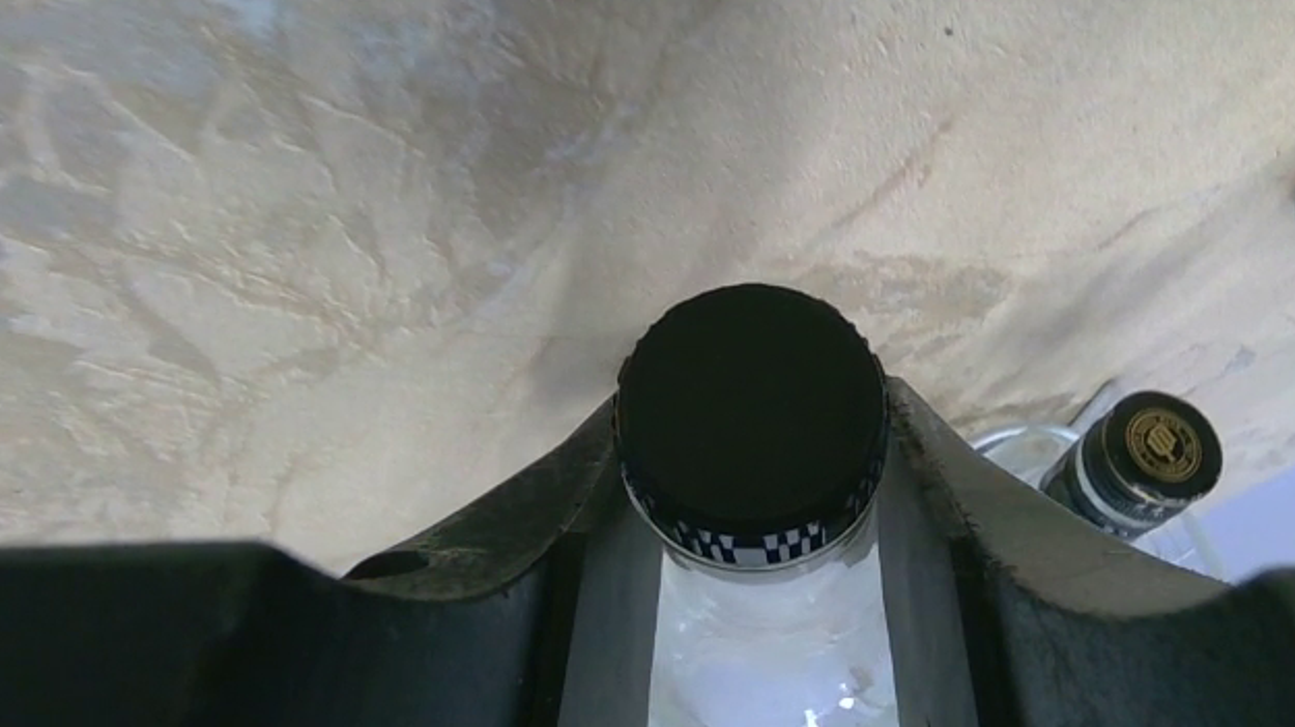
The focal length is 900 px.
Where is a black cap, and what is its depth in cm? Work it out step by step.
Location: (753, 380)
Endpoints: (616, 425), (885, 425)
Apparent size = 885 - 616 = 269 px
Real size: about 3.0 cm
Depth = focal length * real size / apparent size = 900 * 3.0 / 269 = 10.0 cm
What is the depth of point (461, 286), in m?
0.172
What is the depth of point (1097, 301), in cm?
25.9
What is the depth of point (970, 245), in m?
0.211
